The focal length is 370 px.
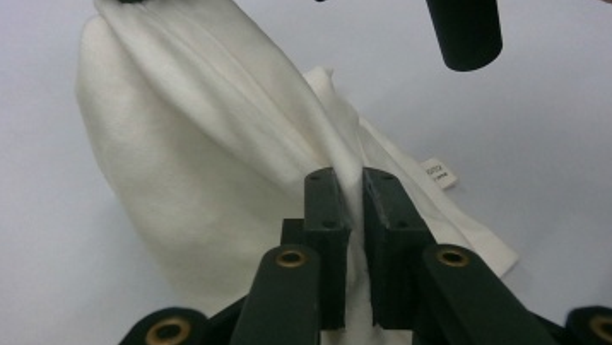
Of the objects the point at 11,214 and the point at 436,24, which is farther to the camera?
the point at 11,214

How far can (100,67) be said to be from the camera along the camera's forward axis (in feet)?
0.349

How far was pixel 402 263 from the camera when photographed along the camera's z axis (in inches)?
3.04

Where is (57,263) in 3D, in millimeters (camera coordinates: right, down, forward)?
(-126, 46, 190)

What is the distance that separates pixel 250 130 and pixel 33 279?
0.158 meters

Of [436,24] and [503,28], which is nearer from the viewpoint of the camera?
[436,24]

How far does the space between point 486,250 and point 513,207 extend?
0.039m

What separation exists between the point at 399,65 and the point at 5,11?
11.99 inches

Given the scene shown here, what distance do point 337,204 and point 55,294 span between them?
0.168 m

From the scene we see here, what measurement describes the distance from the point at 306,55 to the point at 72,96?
0.164 m

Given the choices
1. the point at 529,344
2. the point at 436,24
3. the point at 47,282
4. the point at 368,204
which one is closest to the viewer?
the point at 529,344

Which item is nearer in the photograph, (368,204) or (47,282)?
(368,204)

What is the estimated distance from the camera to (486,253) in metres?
0.202

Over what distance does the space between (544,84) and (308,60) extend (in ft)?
0.607

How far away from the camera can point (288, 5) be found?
1.040ft

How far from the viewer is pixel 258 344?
0.052 meters

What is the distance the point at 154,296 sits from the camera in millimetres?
184

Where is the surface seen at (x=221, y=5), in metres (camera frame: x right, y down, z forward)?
(-0.026, -0.052, 0.117)

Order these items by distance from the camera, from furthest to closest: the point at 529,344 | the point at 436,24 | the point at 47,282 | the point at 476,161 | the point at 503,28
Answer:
the point at 503,28, the point at 476,161, the point at 47,282, the point at 436,24, the point at 529,344

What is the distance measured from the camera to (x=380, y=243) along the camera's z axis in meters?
0.080

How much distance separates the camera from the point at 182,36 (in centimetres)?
10.6

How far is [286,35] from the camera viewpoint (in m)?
0.295

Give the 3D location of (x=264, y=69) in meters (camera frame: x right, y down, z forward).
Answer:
(-0.013, -0.032, 0.114)
